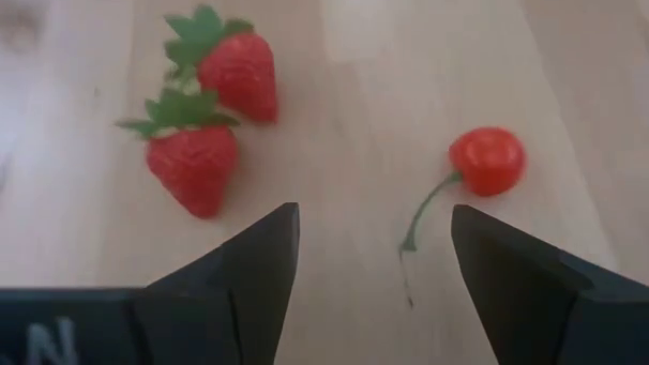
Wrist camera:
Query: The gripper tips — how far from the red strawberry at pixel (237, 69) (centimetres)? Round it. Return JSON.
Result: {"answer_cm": 8}
